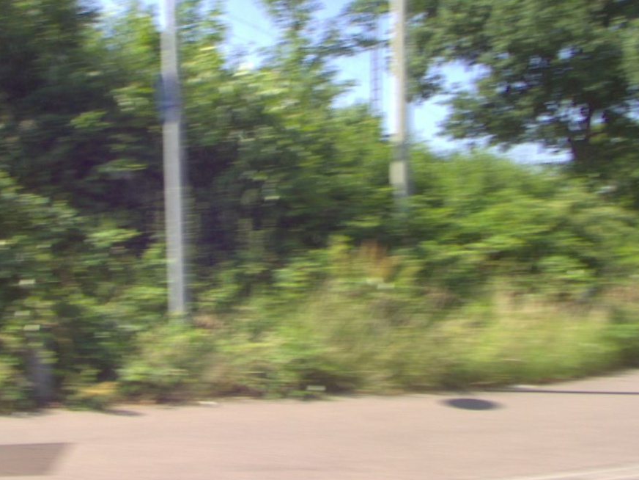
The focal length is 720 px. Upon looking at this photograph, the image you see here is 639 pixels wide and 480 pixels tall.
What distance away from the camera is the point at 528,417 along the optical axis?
767cm

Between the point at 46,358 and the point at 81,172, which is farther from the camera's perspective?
the point at 81,172

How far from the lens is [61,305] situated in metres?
7.70

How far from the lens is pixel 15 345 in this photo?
7.03 m

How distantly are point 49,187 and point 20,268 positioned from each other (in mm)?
2586

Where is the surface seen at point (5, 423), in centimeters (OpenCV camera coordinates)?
(-306, 172, 658)

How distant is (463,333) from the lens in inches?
380

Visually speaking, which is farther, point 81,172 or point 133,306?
point 81,172

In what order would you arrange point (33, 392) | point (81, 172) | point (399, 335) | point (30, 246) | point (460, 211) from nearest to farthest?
point (33, 392)
point (30, 246)
point (399, 335)
point (81, 172)
point (460, 211)

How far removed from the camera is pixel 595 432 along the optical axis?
707 cm

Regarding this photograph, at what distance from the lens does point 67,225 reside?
8865 mm

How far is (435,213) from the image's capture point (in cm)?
1263

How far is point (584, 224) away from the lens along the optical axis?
1289 centimetres

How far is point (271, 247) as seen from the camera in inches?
400

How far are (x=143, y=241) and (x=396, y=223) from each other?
190 inches

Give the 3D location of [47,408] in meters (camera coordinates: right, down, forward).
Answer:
(-2.84, 1.69, 7.11)

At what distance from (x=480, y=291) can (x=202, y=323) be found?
5.07m

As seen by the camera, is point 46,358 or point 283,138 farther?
point 283,138

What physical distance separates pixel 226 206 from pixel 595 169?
27042mm

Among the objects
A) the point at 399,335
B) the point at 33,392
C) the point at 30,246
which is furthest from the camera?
the point at 399,335

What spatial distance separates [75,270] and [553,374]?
614 centimetres

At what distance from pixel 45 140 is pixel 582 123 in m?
31.1

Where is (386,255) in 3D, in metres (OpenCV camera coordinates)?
(1.01, 0.24, 11.68)
